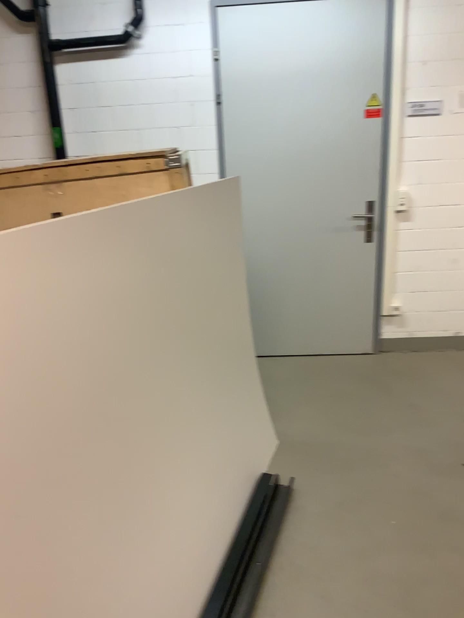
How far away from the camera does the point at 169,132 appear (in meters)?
3.34

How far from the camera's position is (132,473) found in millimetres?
1552

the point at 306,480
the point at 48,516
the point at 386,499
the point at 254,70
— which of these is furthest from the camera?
the point at 254,70

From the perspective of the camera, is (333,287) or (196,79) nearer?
(196,79)

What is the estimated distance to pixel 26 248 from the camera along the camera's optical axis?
3.92ft

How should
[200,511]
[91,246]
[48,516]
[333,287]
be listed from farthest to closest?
[333,287] > [200,511] > [91,246] > [48,516]

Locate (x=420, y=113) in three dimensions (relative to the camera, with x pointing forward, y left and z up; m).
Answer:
(3.24, -1.20, 1.19)

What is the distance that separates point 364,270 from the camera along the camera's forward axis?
355 centimetres

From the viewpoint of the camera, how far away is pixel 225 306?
2.26 metres

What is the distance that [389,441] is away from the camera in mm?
2652

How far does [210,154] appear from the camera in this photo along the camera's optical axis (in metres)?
3.38

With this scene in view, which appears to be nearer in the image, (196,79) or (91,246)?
(91,246)

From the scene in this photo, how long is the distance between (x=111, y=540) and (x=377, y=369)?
2.46 metres

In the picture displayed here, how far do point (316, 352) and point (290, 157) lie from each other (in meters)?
1.39

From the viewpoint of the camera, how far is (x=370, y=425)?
2814mm

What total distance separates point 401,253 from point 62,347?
2770mm

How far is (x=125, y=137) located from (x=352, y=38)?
155 centimetres

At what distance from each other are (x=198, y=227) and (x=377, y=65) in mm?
1956

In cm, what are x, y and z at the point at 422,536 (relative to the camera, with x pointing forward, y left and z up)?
(203, -76, -92)

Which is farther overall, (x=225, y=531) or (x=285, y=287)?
(x=285, y=287)

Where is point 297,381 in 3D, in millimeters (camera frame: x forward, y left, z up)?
(3371, -436, -522)

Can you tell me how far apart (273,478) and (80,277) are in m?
1.48

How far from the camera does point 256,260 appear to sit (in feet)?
11.7
